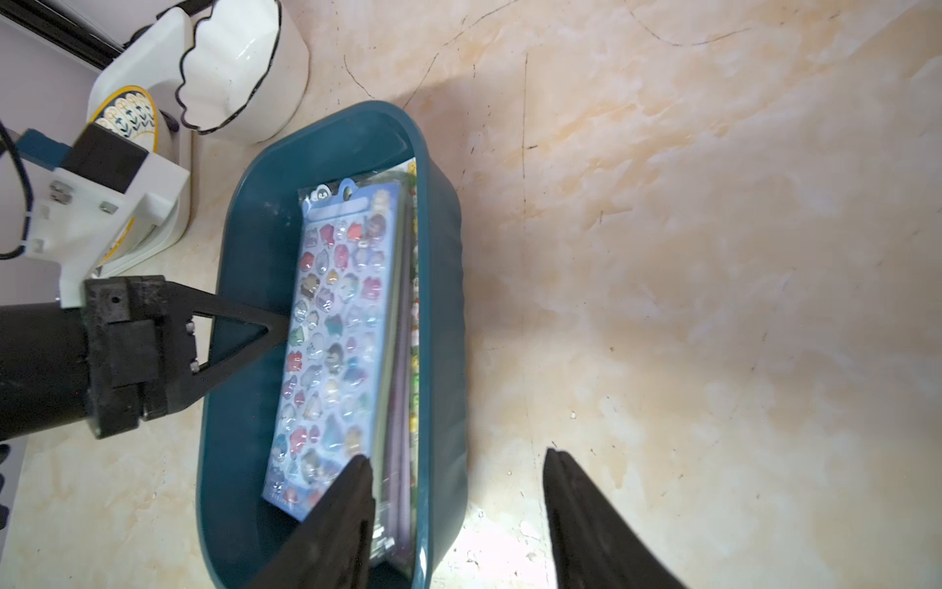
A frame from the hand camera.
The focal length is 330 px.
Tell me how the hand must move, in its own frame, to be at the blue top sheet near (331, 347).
3.3in to the left; 1.4in down; 4.2in forward

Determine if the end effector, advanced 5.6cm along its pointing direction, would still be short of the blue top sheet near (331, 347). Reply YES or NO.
YES

